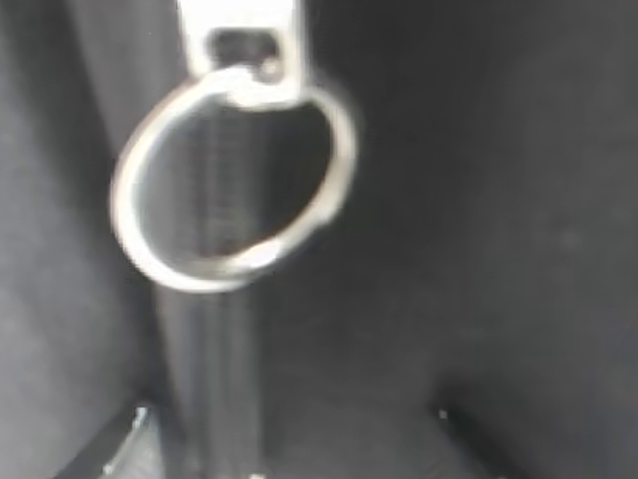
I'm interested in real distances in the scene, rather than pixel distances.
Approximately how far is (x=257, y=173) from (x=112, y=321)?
0.035m

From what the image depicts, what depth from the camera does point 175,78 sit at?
90mm

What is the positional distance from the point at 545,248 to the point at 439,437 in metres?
0.030

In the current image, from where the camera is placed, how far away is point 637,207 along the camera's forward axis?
9.1 centimetres

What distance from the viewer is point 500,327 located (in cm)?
10.2

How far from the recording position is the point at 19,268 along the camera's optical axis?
109 millimetres

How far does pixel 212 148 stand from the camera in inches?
3.63

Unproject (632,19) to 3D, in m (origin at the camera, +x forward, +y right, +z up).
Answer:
(0.081, 0.032, 0.022)

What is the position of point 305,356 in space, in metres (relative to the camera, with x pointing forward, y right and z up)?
(0.111, -0.002, -0.017)

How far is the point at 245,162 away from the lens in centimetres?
9.4

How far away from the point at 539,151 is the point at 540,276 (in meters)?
0.017

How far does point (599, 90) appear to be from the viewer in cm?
8.5

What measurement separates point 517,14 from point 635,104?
0.053 feet

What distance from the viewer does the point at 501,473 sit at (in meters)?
0.095

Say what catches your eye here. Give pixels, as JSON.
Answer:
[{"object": "ring", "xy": [234, 178]}]
